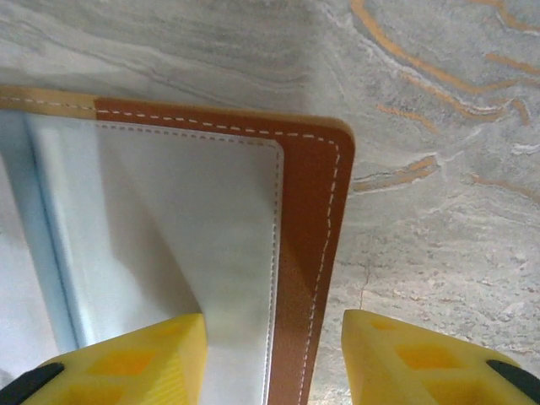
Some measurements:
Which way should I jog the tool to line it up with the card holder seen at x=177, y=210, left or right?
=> left
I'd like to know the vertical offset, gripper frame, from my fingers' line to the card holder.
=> up 33 mm
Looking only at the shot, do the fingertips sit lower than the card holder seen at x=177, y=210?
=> yes
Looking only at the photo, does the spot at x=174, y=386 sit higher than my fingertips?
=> no
